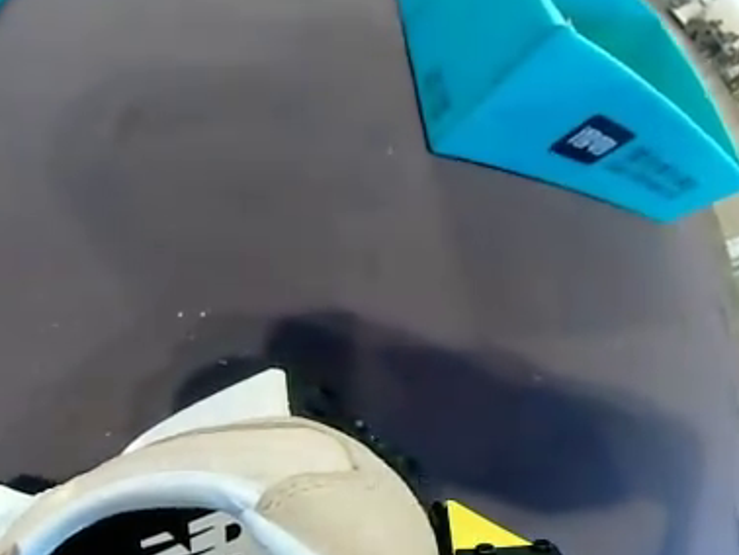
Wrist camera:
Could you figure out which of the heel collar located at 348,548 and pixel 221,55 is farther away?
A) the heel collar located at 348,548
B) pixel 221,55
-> B)
